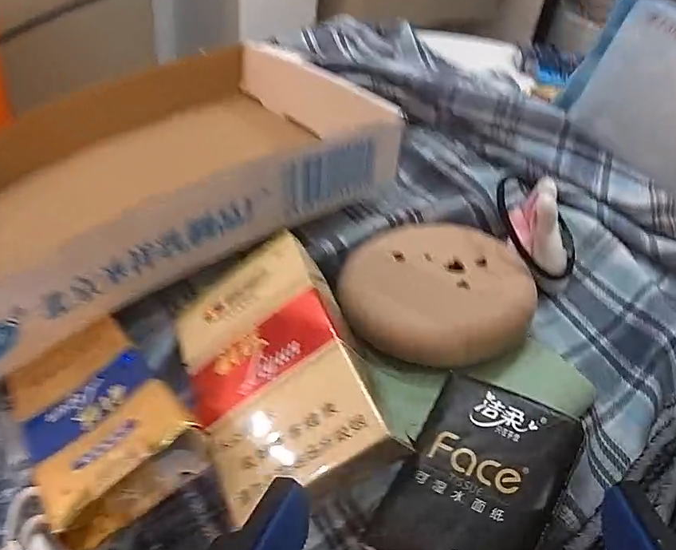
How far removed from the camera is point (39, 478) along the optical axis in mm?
125

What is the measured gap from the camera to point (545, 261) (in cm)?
21.5

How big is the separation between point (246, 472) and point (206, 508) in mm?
33

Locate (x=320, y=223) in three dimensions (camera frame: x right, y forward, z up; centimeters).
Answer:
(-0.9, 24.4, 2.5)

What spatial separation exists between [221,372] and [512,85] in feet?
1.01

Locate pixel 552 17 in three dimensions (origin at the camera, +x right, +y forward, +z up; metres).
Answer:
(0.798, 1.692, 1.108)

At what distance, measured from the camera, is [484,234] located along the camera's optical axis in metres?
0.23

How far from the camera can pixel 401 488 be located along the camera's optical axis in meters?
0.13

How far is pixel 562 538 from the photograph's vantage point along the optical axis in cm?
13.4

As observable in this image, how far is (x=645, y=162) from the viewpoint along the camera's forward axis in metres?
0.10

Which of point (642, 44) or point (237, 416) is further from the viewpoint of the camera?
point (237, 416)

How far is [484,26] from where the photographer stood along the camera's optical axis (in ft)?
6.17

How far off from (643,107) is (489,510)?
11.7 centimetres

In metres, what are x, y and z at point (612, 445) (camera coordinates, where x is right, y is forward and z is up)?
(0.105, 0.160, -0.065)

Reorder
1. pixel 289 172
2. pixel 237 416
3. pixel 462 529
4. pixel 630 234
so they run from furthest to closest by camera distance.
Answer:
1. pixel 630 234
2. pixel 289 172
3. pixel 237 416
4. pixel 462 529

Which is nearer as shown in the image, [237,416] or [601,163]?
[237,416]

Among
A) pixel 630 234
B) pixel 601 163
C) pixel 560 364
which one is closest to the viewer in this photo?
pixel 560 364

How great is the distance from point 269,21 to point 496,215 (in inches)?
45.94

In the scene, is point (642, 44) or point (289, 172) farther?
point (289, 172)

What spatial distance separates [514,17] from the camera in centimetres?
175.7

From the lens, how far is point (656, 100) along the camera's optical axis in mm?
94

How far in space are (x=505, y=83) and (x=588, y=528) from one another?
0.33 metres

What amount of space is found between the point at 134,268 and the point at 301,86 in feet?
0.53
